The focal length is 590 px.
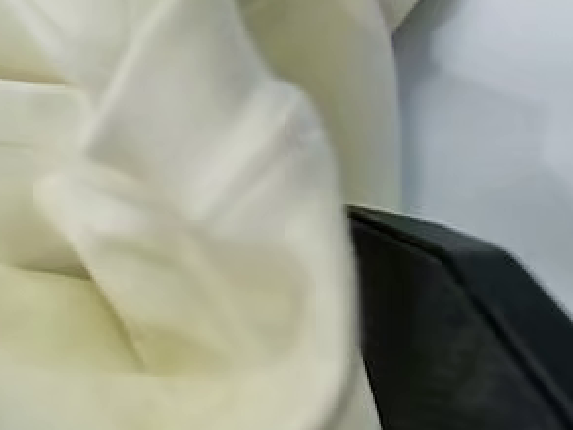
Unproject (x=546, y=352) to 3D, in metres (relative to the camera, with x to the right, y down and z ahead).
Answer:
(0.023, 0.013, 0.062)

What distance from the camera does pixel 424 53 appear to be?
0.535ft

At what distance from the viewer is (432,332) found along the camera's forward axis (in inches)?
2.87

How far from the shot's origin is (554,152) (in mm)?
135

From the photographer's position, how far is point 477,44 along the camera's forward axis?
0.516ft

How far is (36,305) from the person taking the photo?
0.11 meters

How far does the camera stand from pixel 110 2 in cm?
7.7

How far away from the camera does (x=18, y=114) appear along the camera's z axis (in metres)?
0.10

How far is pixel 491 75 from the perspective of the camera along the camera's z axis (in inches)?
5.95

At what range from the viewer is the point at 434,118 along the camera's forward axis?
0.500ft

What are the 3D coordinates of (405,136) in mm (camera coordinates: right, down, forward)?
(28, -19, 153)

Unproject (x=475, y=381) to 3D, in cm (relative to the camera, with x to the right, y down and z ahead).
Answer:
(1.9, 1.7, 6.7)
